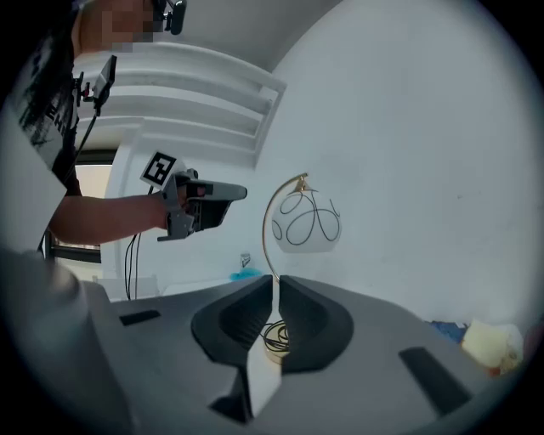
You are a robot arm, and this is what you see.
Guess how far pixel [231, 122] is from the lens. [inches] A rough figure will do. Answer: 34 inches
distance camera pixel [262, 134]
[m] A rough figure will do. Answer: 0.84 meters
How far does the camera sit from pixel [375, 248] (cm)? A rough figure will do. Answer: 29 centimeters
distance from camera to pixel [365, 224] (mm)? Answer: 322 millimeters
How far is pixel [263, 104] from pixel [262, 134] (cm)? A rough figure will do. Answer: 26 centimeters
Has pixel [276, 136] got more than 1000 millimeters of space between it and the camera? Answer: nope
